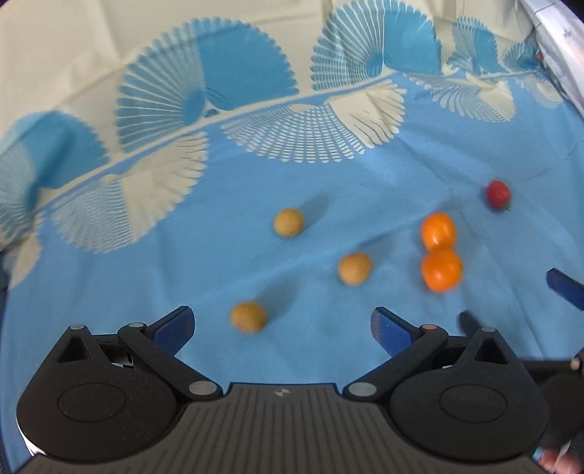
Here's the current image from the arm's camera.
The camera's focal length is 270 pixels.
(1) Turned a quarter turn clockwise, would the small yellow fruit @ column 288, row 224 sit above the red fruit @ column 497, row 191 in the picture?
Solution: Yes
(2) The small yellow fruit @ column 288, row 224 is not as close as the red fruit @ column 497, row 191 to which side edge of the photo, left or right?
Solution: Right
